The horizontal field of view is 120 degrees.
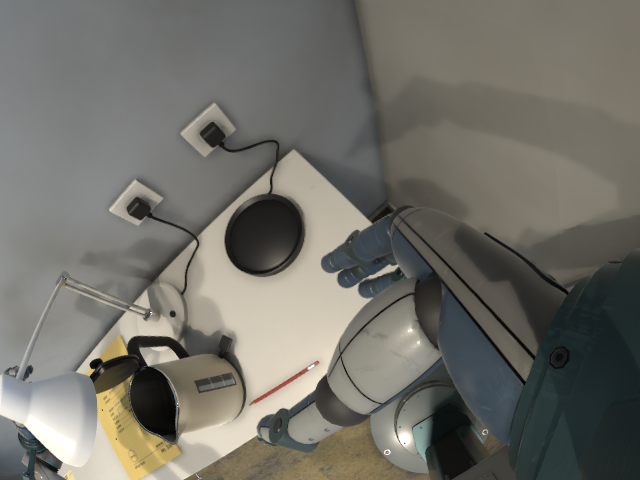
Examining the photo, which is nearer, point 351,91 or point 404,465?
point 351,91

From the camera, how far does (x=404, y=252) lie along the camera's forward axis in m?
0.103

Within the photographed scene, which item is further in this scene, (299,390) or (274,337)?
(274,337)

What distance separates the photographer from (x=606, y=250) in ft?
1.241

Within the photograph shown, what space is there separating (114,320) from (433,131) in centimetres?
97.4

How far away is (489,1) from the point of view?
270 millimetres

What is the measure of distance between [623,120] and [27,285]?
1.029 metres

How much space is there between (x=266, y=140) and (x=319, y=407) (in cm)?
61.7

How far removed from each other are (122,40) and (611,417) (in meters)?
0.510

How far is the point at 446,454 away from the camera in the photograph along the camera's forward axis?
774 mm

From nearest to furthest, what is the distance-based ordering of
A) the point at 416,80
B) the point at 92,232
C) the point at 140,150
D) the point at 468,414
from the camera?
the point at 140,150 → the point at 92,232 → the point at 416,80 → the point at 468,414

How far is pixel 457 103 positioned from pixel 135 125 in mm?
578

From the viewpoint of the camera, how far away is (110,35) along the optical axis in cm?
27.9

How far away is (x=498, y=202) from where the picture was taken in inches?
24.65

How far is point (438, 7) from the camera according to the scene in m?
0.349

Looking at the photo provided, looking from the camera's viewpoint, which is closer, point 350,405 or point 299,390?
point 350,405

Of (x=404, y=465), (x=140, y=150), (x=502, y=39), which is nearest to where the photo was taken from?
(x=502, y=39)

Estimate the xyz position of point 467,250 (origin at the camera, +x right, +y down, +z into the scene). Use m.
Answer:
(0.041, 0.003, 0.078)

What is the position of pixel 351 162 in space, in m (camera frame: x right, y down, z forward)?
(0.100, -0.247, 0.949)

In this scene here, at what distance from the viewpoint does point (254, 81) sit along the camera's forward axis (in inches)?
19.97

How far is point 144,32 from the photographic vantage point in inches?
12.22

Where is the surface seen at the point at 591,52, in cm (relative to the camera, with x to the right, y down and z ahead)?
(31.1, -21.5, 20.2)

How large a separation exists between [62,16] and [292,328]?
642 millimetres
